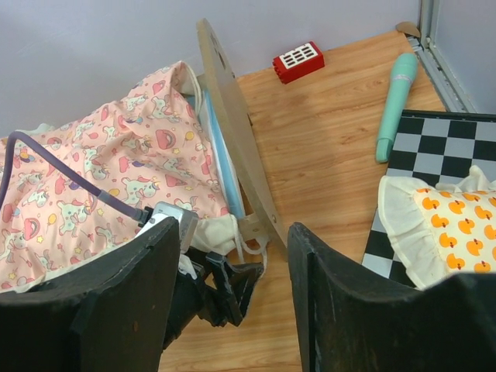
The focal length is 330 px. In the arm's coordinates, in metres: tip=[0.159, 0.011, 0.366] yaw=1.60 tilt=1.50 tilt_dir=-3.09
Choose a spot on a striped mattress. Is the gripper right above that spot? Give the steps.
Striped mattress: at (218, 159)
Going straight down, the gripper lands at: (329, 350)
Gap right in the image ≈ -0.129 m
Gap up in the image ≈ 0.276 m
Image right, in the arm's axes = (cos(yaw), sin(yaw)) = (cos(1.60), sin(1.60)) = (-0.029, 1.000)
Image up, in the arm's axes = (-sin(yaw), cos(yaw)) = (-1.000, -0.029)
Move = gap right * image right + gap up * image up = -0.129 * (-0.029, 1.000) + 0.276 * (-1.000, -0.029) = (-0.272, -0.137) m
Target = tip + move = (0.159, 0.011) + (-0.272, -0.137) = (-0.113, -0.126) m
Length of the move = sqrt((-0.272)^2 + (-0.137)^2) = 0.305 m
Lined up (within 0.02 m)? 0.305 >= 0.02, so no
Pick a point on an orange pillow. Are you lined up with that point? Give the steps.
Orange pillow: at (494, 232)
Going straight down, the gripper lands at: (329, 350)
Gap right in the image ≈ 0.189 m
Gap up in the image ≈ 0.081 m
Image right, in the arm's axes = (cos(yaw), sin(yaw)) = (cos(1.60), sin(1.60)) = (-0.029, 1.000)
Image up, in the arm's axes = (-sin(yaw), cos(yaw)) = (-1.000, -0.029)
Move = gap right * image right + gap up * image up = 0.189 * (-0.029, 1.000) + 0.081 * (-1.000, -0.029) = (-0.086, 0.187) m
Target = tip + move = (0.159, 0.011) + (-0.086, 0.187) = (0.073, 0.198) m
Length of the move = sqrt((-0.086)^2 + 0.187^2) = 0.206 m
Lined up (within 0.02 m)? 0.206 >= 0.02, so no
